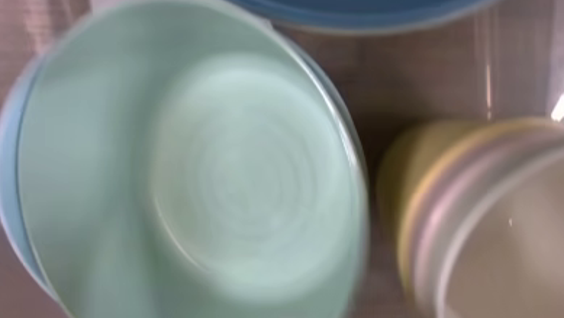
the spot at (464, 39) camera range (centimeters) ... 20.9
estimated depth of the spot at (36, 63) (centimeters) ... 20.9
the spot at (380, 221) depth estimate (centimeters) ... 22.6
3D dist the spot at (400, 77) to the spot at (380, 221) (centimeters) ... 6.9
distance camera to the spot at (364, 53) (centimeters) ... 20.9
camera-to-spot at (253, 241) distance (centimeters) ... 19.9
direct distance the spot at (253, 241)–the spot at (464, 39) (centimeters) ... 13.1
